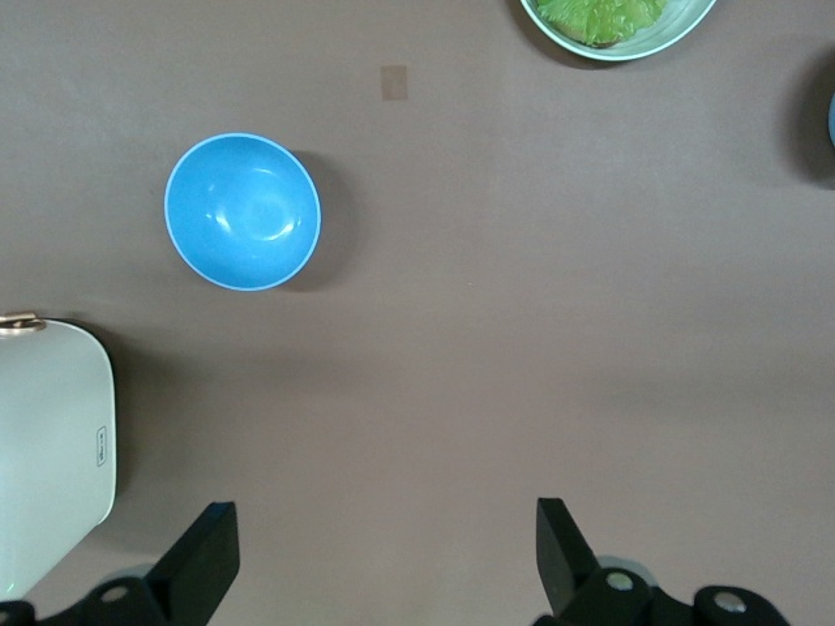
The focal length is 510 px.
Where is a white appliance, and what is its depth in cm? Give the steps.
Pixel: (56, 374)
Endpoints: (58, 321), (58, 561)
Size in pixels = 561 - 321 = 240 px
Actual size ~ 22.5 cm
Depth = focal length * actual size / size in pixels = 510 * 22.5 / 240 = 47.8 cm
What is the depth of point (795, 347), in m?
0.528
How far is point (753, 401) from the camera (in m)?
0.542
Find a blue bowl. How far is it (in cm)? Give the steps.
Pixel: (242, 198)
Endpoints: (242, 133), (242, 290)
Size in pixels = 290 - 133 = 157 px
Actual size ~ 13.4 cm
Depth = focal length * actual size / size in pixels = 510 * 13.4 / 157 = 43.5 cm
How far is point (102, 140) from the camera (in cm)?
47.1
